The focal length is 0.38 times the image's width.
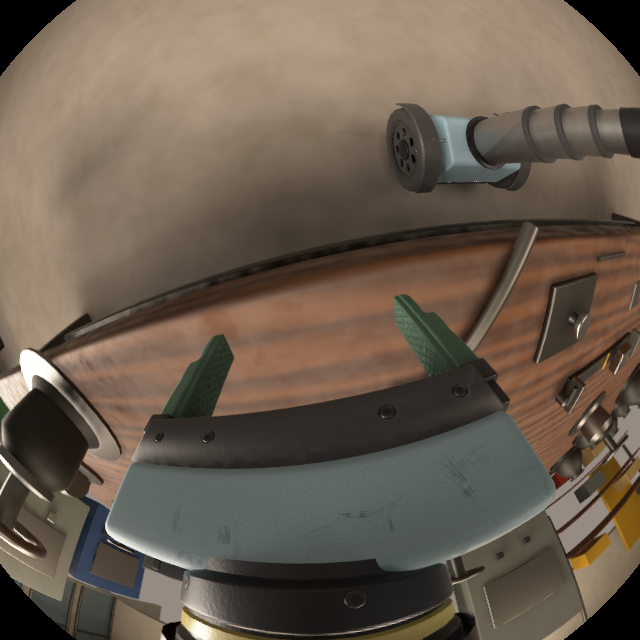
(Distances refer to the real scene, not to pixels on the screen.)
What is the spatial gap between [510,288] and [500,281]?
15 mm

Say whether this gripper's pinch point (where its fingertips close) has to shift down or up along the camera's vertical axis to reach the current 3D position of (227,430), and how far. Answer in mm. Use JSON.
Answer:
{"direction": "down", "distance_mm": 26}

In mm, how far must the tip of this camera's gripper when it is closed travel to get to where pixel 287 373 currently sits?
150

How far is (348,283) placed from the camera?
0.781 feet

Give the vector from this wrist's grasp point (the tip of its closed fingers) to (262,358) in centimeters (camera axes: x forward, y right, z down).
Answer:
(12.2, -6.0, 3.9)

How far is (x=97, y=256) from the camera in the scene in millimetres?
953

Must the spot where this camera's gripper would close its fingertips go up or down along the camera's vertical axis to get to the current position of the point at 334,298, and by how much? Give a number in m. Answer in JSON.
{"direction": "up", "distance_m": 0.027}

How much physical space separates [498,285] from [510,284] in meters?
0.02

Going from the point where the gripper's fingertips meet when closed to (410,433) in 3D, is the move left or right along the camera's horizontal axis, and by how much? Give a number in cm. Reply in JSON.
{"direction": "right", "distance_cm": 2.8}

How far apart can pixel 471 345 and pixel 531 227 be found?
0.543 ft

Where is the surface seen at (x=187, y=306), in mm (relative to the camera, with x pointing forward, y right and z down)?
(256, -156, -16)

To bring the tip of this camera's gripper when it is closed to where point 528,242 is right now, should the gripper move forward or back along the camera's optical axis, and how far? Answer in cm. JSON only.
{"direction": "forward", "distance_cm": 4.6}

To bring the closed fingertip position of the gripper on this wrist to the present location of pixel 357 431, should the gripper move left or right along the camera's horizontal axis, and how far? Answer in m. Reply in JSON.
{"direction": "right", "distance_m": 0.016}

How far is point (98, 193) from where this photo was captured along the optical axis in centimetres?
79.3

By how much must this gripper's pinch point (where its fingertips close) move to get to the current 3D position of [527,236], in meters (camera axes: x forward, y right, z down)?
(0.045, 0.249, -0.103)

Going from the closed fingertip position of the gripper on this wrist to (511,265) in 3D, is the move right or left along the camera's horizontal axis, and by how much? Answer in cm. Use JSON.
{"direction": "right", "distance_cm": 23.1}

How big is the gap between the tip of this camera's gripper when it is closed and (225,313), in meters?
0.13

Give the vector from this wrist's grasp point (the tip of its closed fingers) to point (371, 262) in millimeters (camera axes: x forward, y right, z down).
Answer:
(86, 60, -64)

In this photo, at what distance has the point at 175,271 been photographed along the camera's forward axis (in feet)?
3.44

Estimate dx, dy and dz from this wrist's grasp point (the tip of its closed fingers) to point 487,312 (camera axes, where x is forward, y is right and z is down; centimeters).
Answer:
(9.0, 20.8, -1.5)
